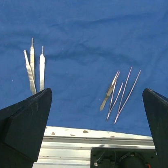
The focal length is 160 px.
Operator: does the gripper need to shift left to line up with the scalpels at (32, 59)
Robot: Yes
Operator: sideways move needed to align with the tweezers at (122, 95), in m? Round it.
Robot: Right 0.05m
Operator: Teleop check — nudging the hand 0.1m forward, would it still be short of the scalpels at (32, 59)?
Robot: Yes
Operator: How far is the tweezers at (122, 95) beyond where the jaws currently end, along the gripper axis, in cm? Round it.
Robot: ~11cm
